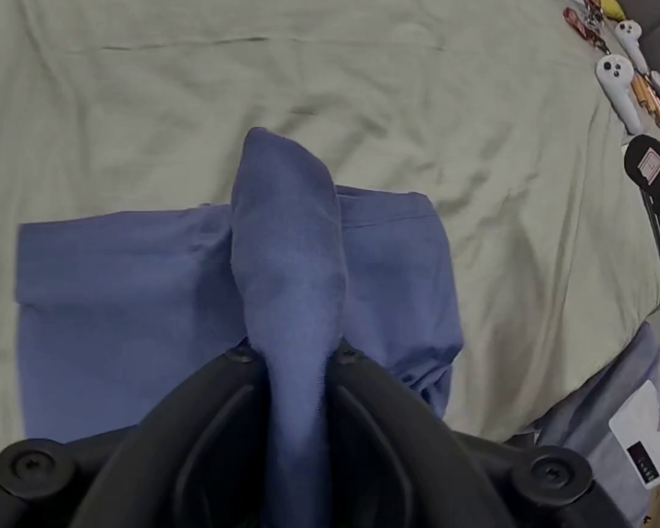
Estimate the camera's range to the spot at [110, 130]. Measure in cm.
19.9 cm
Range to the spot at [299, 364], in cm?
9.8 cm
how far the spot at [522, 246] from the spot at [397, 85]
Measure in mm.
182 mm
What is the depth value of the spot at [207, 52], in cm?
22.8 cm
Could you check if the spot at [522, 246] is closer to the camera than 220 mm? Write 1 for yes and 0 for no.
0
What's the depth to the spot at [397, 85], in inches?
10.7 in
